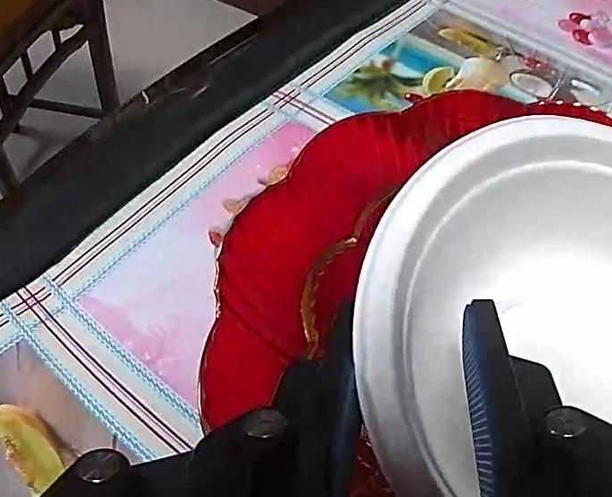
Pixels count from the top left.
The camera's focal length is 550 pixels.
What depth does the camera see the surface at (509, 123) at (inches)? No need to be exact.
The surface at (509, 123) sits about 5in away.

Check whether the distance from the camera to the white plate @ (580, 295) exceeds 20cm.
No

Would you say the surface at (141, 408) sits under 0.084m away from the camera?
No

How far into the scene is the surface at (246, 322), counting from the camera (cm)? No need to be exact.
Approximately 14cm.

